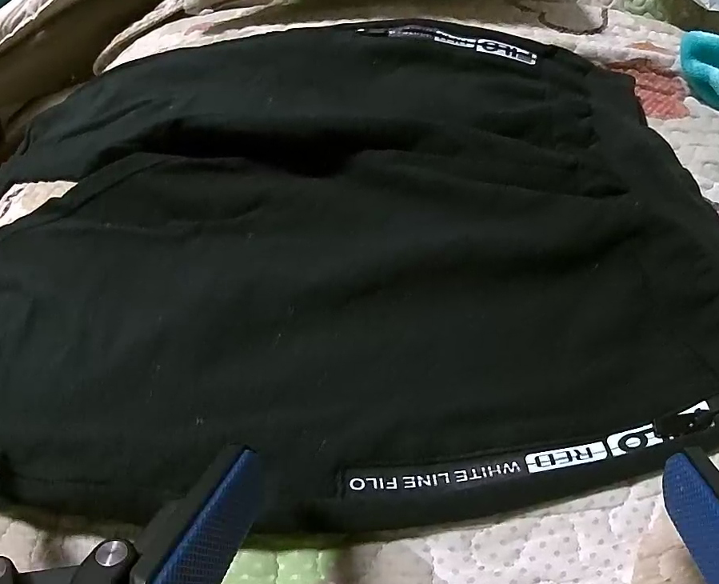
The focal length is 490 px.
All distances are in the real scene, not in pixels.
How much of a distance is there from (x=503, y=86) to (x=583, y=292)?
0.175 m

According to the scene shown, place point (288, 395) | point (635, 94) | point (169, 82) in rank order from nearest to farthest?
point (288, 395)
point (635, 94)
point (169, 82)

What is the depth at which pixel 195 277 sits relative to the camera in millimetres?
205

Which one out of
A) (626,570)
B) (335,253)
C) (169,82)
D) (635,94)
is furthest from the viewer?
(169,82)

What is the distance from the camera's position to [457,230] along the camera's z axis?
0.697 ft

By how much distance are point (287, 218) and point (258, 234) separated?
0.016m

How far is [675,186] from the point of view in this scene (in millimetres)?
220

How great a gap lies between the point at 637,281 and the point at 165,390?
0.198m

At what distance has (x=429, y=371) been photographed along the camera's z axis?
0.557ft

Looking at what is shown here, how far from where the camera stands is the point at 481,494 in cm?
14.0

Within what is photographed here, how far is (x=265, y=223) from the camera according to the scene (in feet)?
0.741

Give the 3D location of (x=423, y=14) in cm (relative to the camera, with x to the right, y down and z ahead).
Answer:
(5.0, -27.1, 42.4)

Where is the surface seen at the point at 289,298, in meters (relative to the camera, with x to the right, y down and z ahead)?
(-0.028, 0.002, 0.194)

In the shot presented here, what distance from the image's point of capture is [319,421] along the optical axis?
0.157m

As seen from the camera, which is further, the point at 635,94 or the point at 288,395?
the point at 635,94

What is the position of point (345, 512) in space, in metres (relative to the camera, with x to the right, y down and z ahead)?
(-0.006, 0.065, 0.136)

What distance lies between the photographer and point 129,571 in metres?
0.070

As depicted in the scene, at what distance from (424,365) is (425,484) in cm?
4.4

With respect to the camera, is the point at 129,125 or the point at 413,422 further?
the point at 129,125

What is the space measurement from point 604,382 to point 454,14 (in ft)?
1.319

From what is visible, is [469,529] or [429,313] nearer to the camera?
[469,529]

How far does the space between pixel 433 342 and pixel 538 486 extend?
0.064 meters

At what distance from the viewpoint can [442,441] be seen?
152 mm
